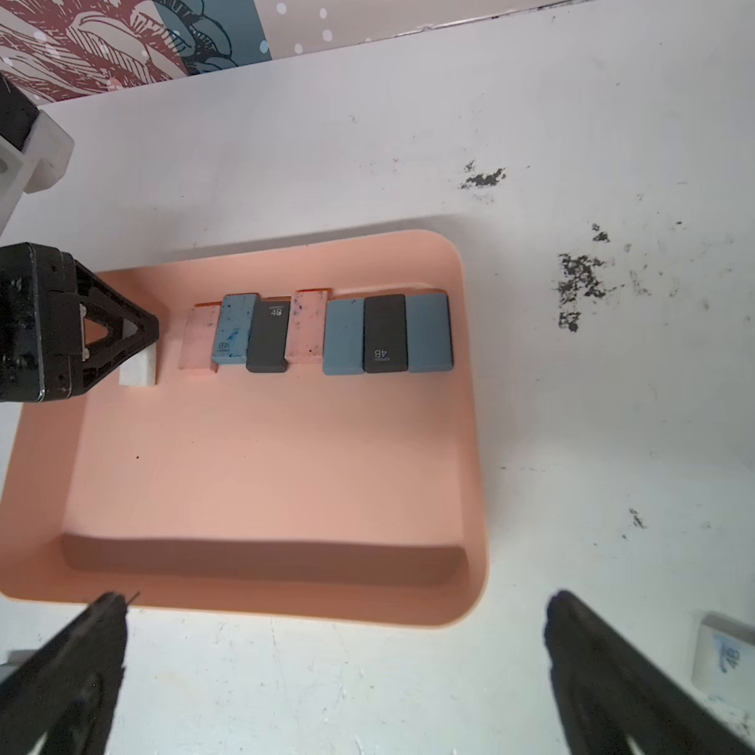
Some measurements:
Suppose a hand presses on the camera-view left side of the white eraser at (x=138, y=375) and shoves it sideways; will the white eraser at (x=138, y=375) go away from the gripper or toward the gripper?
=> Toward the gripper
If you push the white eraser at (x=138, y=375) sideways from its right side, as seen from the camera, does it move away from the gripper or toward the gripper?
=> Away from the gripper
